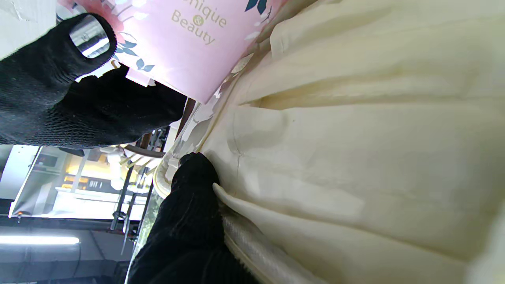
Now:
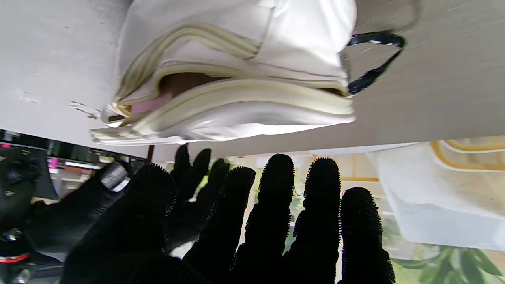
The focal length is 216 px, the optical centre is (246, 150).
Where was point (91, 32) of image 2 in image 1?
out of view
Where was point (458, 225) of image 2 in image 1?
out of view
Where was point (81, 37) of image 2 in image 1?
out of view
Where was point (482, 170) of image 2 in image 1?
out of view
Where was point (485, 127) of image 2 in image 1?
out of view
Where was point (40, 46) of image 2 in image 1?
out of view
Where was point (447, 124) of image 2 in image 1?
out of view
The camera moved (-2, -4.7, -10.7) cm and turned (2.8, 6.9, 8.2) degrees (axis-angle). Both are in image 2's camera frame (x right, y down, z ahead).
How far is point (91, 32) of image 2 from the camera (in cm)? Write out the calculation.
Same point in image 1: out of view, so can't triangulate
Depth by eye ≈ 22.2 cm
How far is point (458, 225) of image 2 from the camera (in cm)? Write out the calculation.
Same point in image 1: out of view, so can't triangulate
Depth by eye ≈ 46.5 cm
